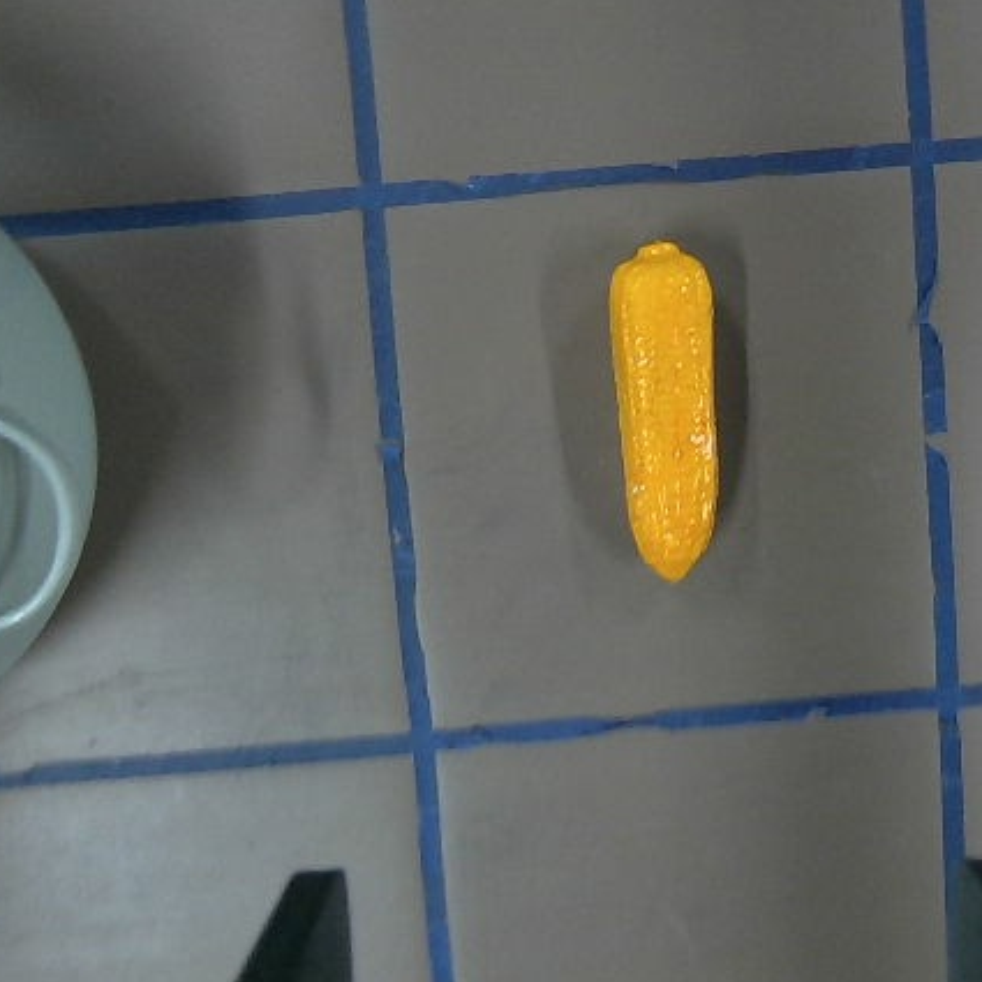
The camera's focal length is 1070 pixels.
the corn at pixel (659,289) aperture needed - 38 mm
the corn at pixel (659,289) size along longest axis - 140 mm
